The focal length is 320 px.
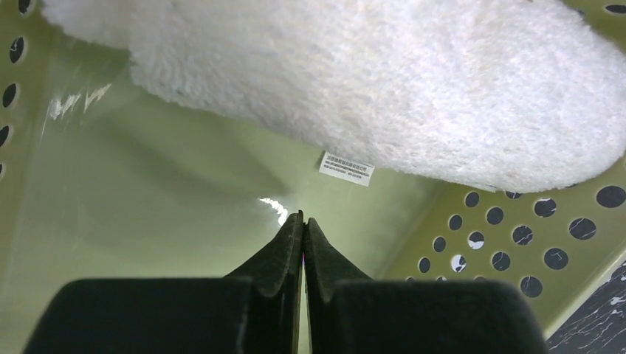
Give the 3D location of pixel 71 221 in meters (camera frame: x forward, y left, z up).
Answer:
(0.145, 0.108, -0.019)

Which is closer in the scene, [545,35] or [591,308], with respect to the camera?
[545,35]

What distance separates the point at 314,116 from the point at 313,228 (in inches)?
2.55

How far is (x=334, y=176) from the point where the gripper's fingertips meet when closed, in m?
0.03

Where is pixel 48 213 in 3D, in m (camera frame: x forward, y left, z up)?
(0.141, 0.116, -0.015)

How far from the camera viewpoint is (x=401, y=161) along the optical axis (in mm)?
83

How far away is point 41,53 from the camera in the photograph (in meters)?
0.11

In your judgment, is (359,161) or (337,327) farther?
(359,161)

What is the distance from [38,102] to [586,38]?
0.18 m

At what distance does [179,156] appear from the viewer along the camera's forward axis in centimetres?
14.3

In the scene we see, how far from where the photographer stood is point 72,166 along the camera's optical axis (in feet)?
0.44

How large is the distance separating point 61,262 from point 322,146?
15.2 cm

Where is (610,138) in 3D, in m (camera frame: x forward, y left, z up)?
(0.105, -0.102, 0.014)

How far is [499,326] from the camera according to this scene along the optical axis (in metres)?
0.03

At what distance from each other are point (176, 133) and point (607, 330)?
434 mm

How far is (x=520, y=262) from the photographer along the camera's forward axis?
0.449 feet

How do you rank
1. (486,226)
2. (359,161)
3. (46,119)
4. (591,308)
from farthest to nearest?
1. (591,308)
2. (486,226)
3. (46,119)
4. (359,161)

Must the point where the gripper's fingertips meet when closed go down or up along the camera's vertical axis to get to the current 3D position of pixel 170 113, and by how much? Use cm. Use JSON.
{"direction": "up", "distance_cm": 4.7}

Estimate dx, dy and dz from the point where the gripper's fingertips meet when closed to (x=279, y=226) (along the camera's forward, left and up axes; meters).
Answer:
(0.023, 0.013, -0.006)

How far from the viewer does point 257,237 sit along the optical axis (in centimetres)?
17.2

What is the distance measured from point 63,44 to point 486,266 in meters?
0.20

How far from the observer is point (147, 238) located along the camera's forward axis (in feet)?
0.52

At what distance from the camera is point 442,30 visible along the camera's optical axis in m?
0.07

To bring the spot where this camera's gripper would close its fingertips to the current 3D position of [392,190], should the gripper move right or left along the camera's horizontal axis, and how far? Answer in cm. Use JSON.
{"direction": "right", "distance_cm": 4.9}

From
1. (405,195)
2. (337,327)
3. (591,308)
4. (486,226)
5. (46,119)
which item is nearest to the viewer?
(337,327)

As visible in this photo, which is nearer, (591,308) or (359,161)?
(359,161)

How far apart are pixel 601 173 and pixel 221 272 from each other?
176 mm
